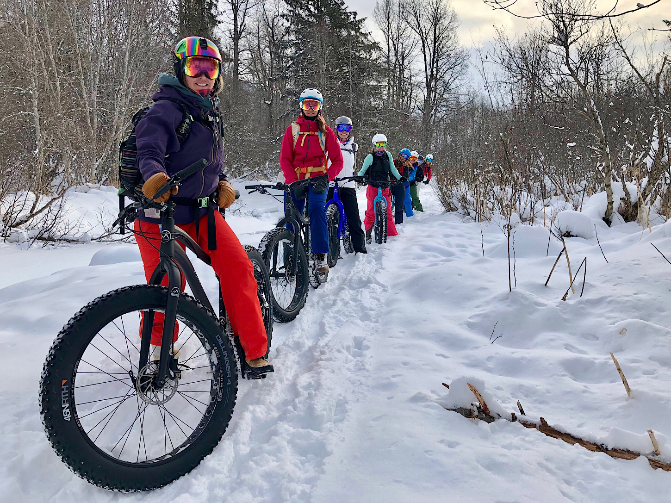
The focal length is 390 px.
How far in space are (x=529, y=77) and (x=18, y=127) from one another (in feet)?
31.0

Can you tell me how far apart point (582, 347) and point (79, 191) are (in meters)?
10.1

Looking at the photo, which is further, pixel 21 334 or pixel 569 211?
pixel 569 211

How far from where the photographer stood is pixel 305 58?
2147cm

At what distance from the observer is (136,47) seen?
12000mm

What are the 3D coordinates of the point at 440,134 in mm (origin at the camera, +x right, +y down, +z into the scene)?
(9242, -10283, 34406)

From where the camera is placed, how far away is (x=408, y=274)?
4.62m

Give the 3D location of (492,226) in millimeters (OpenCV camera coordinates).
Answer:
(2956, -480, 7363)

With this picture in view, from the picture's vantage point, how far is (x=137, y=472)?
1490mm

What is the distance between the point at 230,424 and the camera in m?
1.96

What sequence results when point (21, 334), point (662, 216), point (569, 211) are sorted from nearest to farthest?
point (21, 334) < point (662, 216) < point (569, 211)

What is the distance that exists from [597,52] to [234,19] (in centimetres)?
2330

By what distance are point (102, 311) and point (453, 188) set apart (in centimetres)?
1044

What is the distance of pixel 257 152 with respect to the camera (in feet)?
65.4

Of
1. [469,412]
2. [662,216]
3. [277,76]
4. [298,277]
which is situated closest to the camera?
[469,412]

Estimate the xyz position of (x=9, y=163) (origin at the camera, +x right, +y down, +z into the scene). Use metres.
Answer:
(-5.39, -1.45, 6.44)

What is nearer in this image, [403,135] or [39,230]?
[39,230]

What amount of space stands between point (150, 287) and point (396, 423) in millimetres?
1253

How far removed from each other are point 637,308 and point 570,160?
310 inches

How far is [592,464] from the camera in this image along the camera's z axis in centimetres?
150

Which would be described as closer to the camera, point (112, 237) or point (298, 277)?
point (298, 277)

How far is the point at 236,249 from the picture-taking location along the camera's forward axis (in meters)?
2.13

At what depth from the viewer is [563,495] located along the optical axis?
4.50ft
